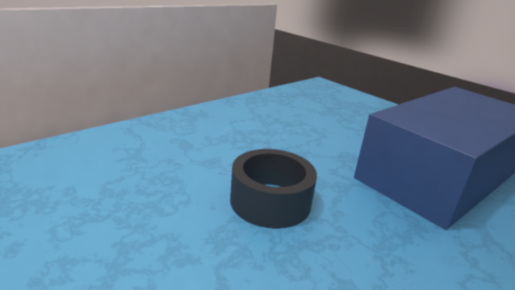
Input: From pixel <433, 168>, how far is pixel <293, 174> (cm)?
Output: 17
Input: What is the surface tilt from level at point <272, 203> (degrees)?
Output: 90
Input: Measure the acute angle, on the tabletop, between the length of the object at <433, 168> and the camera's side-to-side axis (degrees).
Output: 40
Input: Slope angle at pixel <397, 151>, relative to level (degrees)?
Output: 90
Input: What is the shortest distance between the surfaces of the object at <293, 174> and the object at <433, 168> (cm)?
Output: 9
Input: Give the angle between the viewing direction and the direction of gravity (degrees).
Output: 63
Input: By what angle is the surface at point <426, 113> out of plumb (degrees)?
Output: 90
